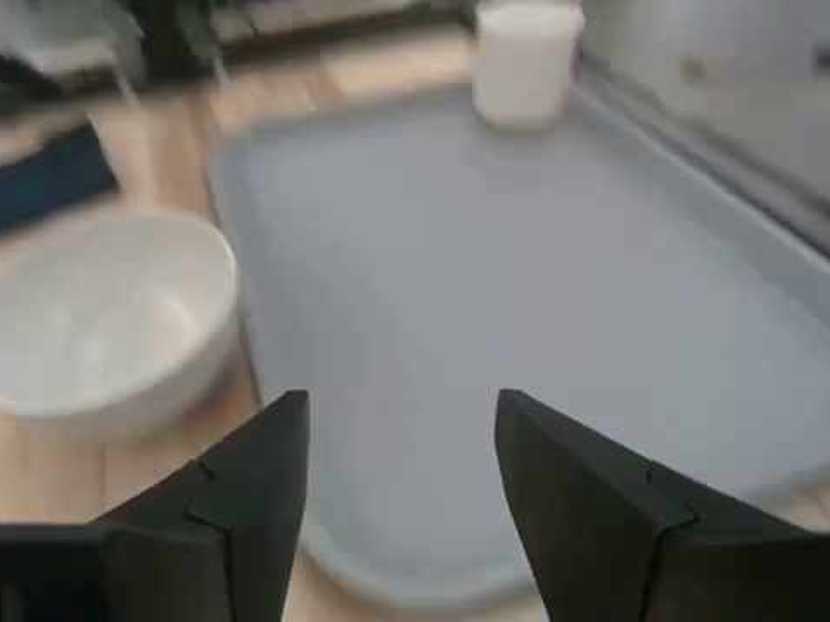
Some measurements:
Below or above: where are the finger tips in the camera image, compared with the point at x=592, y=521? above
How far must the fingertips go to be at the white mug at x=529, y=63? 444mm
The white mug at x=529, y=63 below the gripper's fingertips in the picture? no
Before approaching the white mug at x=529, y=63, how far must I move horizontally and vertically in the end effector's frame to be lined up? right by 138mm / up by 88mm
